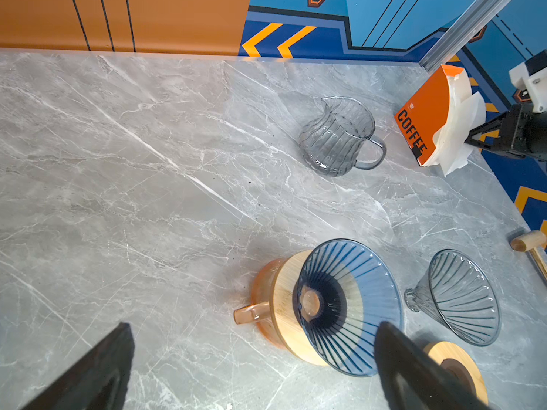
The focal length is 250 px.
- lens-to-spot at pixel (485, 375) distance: 412 mm
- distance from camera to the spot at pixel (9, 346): 232 mm
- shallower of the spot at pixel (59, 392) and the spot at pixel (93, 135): the spot at pixel (59, 392)
